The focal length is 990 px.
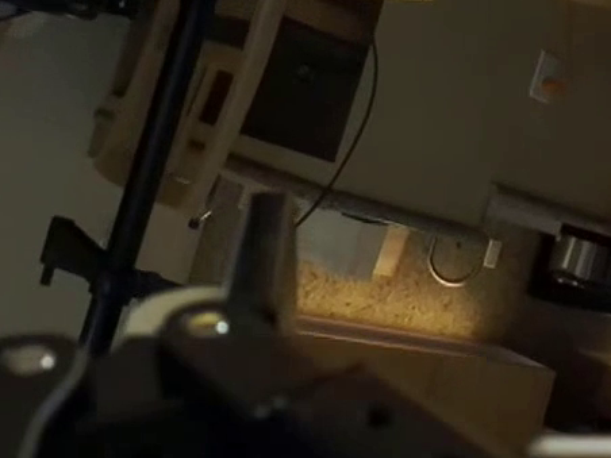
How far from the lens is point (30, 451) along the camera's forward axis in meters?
0.098

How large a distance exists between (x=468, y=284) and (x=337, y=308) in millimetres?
609

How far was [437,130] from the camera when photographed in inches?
85.38

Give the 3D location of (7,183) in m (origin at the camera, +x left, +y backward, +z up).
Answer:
(0.759, -2.618, 0.124)

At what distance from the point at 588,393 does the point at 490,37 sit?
2.570m

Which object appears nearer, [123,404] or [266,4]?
[123,404]

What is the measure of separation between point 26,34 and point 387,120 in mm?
1048

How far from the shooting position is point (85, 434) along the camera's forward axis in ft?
0.368

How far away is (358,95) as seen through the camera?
6.798 feet

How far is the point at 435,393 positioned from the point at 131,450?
371.5 cm

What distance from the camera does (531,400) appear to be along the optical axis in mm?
4046

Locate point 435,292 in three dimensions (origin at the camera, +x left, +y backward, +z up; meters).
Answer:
(-0.501, -3.785, -0.239)

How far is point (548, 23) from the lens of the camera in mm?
2300

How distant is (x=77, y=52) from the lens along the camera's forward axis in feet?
8.703

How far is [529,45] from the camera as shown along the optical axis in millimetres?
2280

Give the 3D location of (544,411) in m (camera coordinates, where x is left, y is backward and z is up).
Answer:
(-0.985, -4.098, -0.746)

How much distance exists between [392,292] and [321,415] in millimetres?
3601

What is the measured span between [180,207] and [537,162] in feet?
2.833

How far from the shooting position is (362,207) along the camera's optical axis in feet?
6.890
